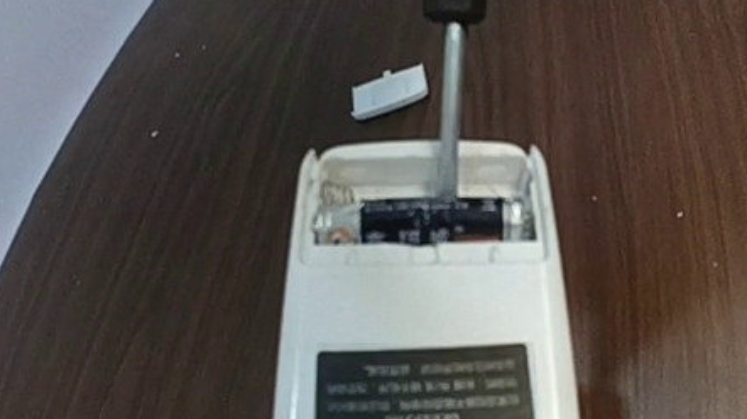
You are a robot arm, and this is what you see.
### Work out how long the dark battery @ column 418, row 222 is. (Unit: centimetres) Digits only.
2.8

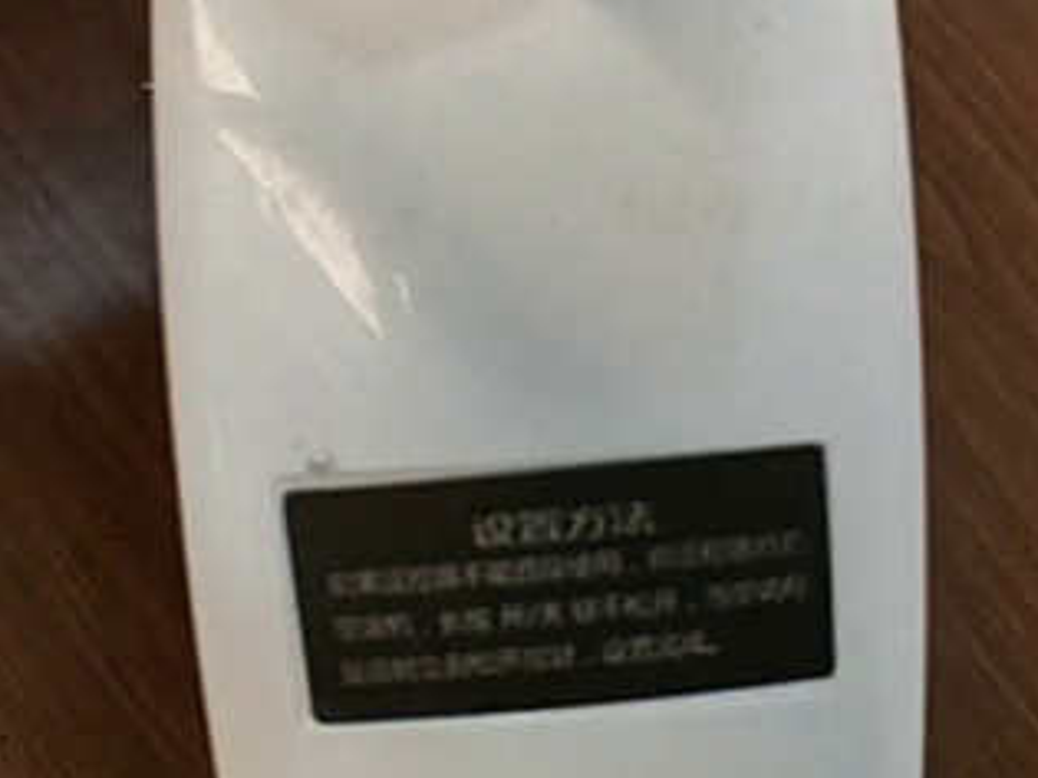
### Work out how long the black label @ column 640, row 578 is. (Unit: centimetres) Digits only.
3.6

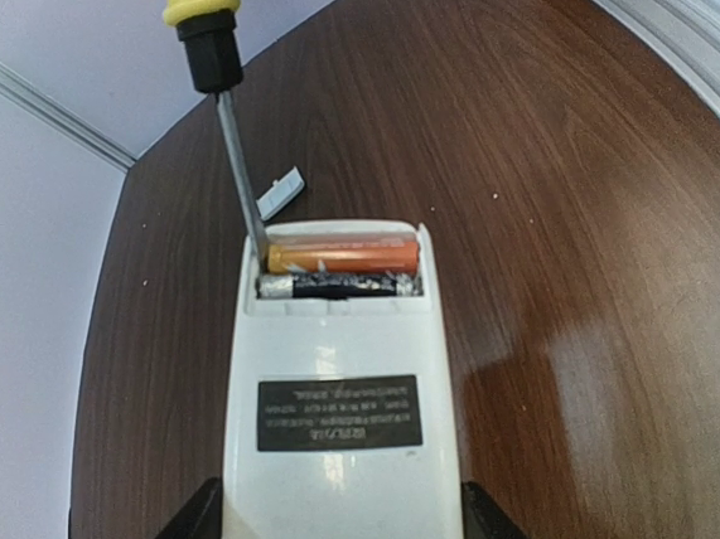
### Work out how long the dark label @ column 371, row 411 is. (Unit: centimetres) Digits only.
3.6

